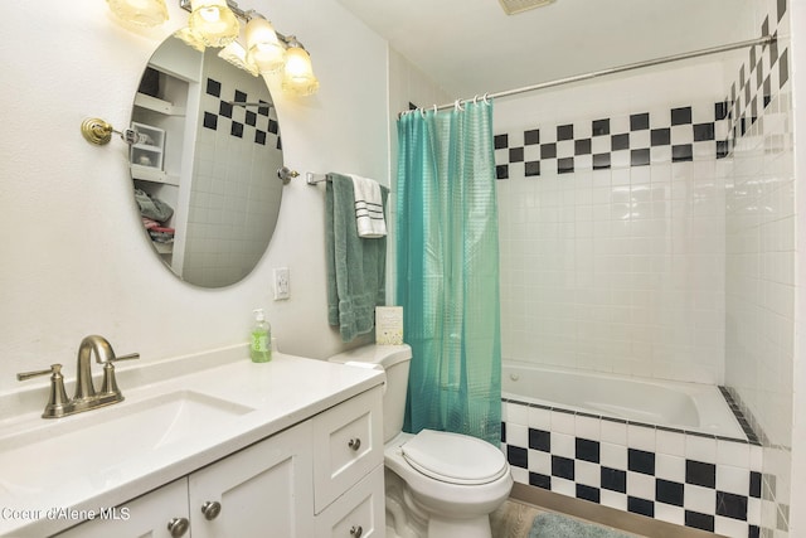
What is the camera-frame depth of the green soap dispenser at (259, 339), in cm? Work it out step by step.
Edges: (258, 309), (261, 362)
Actual size parallel to the image plane ≈ 17.1 cm
Size in the image = √((261 − 258)² + (362 − 309)²) = 53 px
Focal length ≈ 400 px
Distance = focal length × actual size / size in the image = 400 × 17.1 / 53 = 129.1 cm
